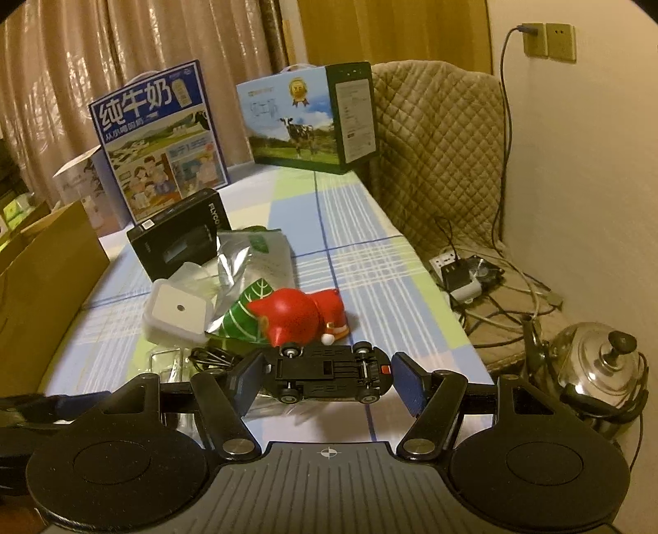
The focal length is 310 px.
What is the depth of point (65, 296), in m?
0.320
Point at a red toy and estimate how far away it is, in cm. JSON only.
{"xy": [288, 316], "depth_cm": 21.6}
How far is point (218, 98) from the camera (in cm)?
125.0
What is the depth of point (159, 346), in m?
0.237
